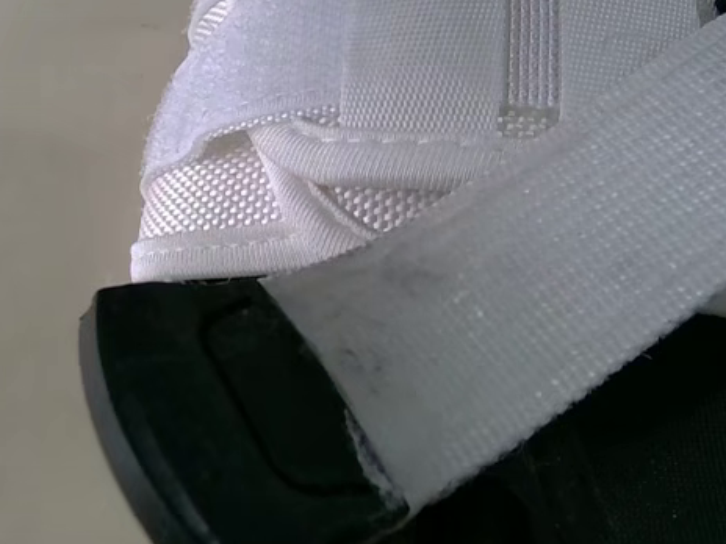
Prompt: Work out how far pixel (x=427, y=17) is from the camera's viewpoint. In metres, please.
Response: ~0.073 m

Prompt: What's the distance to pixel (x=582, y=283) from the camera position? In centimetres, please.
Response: ~6.9 cm

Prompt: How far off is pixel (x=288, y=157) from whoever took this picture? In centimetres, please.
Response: ~7.5 cm

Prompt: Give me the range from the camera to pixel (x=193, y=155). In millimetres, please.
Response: ~82 mm

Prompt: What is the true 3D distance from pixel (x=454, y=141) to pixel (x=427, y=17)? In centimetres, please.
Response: ~1.5 cm

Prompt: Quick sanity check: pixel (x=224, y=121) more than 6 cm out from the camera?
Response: yes

